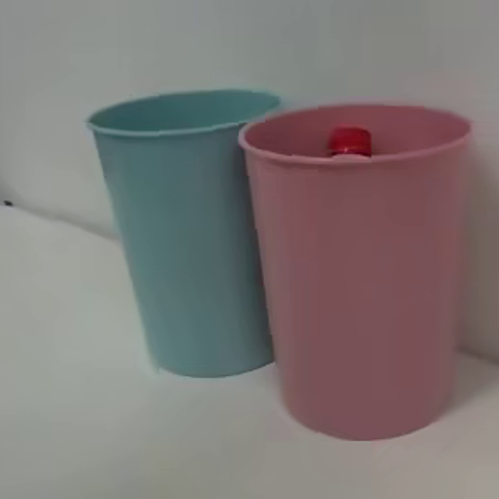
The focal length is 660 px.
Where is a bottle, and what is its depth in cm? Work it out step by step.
Pixel: (353, 141)
Opposite edges: (329, 141), (370, 141)
Apparent size = 370 − 329 = 41 px
True size ≈ 3.3 cm
Distance = focal length × true size / apparent size = 660 × 3.3 / 41 = 53.1 cm
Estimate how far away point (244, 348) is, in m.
0.575
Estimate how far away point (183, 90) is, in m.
0.667
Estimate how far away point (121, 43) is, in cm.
69.4
